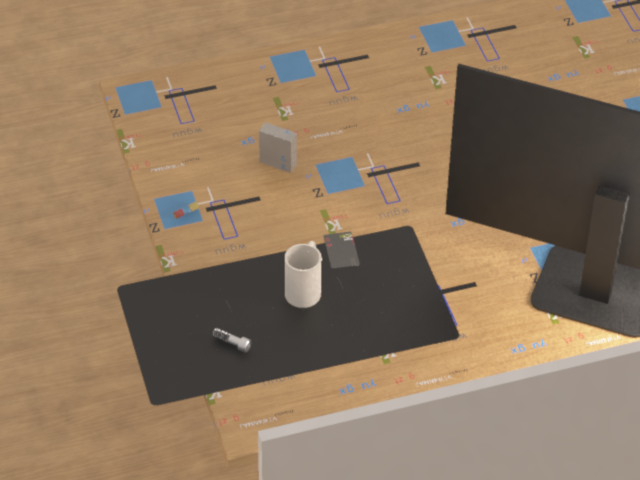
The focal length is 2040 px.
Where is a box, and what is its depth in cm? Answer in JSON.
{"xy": [277, 147], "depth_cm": 392.8}
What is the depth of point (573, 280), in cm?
377.1
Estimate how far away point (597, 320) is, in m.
3.706
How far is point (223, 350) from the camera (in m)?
3.663
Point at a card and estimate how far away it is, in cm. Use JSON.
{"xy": [341, 250], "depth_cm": 382.8}
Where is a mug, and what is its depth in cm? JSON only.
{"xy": [303, 275], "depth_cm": 366.7}
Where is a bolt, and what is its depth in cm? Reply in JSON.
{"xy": [233, 340], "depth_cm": 365.5}
